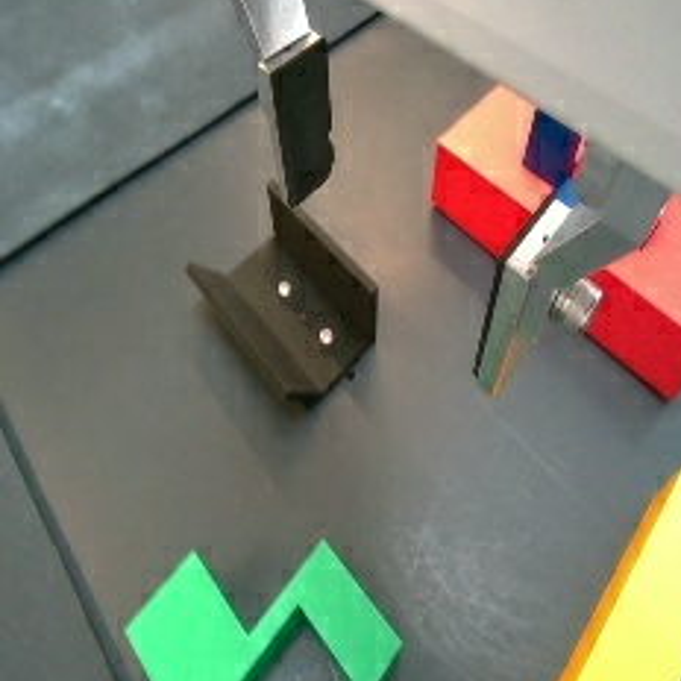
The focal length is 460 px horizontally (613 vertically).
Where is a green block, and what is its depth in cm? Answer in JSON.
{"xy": [201, 664], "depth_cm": 23.3}
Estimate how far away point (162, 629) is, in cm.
24.0
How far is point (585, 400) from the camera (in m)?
0.335
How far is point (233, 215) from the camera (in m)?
0.419
